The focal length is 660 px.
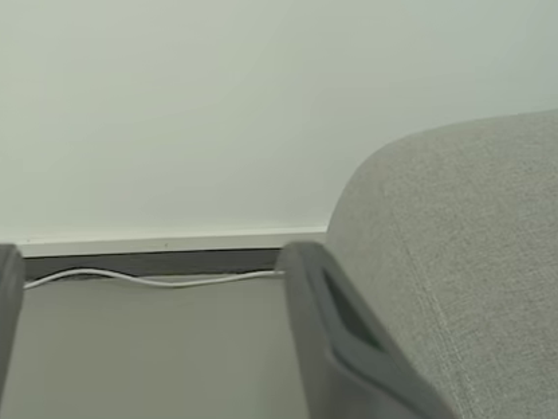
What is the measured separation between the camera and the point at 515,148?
0.493m

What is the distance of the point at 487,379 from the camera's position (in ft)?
1.093

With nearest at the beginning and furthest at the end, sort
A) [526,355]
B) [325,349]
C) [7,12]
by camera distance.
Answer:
1. [325,349]
2. [526,355]
3. [7,12]

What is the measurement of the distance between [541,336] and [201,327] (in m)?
0.548

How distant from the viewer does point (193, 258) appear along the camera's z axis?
35.56 inches

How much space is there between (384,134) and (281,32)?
0.576ft

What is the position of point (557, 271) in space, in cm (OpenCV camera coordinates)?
(13.8, 3.2, 37.2)

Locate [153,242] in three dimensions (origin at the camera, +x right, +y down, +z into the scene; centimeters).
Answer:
(-16.9, 4.6, 88.7)

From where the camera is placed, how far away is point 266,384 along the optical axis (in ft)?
2.470

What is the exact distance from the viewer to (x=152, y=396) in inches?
29.00

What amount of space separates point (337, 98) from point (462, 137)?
0.288 metres

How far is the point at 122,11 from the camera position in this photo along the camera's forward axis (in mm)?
730

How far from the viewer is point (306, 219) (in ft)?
2.900

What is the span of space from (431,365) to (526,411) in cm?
5.7

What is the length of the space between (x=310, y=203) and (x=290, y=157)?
0.071 meters

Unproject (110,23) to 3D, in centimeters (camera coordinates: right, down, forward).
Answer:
(-19.1, -21.5, 73.7)

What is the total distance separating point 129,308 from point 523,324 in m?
0.606

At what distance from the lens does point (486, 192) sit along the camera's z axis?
1.475 feet

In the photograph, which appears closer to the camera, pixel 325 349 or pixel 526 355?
pixel 325 349

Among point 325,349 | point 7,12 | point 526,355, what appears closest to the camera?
point 325,349

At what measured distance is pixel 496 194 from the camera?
0.444 m

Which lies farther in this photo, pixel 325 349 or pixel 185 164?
pixel 185 164
